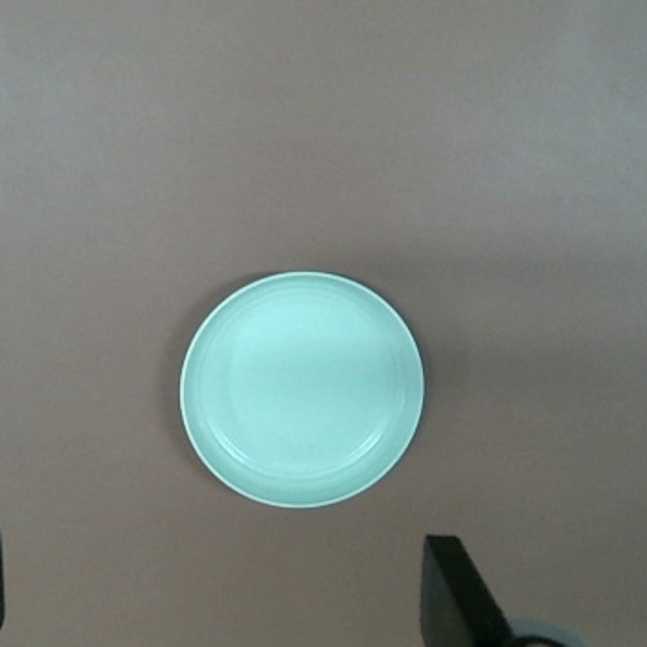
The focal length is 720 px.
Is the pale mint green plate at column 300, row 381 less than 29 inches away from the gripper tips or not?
Yes

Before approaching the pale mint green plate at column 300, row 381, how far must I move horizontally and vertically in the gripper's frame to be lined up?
Right 1.7 inches; down 1.7 inches

